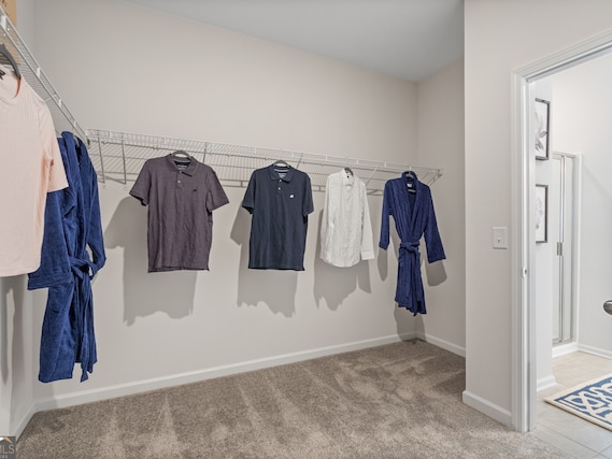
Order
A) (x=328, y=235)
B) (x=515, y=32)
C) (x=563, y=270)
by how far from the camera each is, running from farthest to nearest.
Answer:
(x=563, y=270) → (x=328, y=235) → (x=515, y=32)

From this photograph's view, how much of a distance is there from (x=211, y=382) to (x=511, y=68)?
284 centimetres

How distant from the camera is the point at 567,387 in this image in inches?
95.0

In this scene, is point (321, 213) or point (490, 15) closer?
point (490, 15)

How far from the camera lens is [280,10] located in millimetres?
2282

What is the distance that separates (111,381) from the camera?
2.09m

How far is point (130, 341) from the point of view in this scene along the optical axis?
2155 millimetres

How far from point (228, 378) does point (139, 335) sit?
732mm

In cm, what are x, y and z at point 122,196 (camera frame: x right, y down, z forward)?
(-127, -23, 214)

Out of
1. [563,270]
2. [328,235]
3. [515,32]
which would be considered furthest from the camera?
[563,270]

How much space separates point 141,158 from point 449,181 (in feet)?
8.76

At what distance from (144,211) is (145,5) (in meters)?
1.45

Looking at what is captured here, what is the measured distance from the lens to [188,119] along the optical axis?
2.35 m

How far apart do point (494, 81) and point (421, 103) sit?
1458 millimetres

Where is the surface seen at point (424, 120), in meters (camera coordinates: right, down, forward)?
(1.21, -1.12, 3.34)

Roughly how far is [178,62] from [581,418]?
3541mm

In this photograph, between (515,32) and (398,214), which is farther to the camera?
(398,214)

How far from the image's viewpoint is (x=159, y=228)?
6.57ft

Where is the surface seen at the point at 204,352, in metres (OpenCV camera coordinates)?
(-0.78, 0.94, 2.40)

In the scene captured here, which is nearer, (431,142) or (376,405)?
(376,405)

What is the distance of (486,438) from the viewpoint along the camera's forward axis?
178cm

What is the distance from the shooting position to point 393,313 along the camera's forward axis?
3253 mm

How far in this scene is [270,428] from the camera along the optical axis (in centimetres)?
181
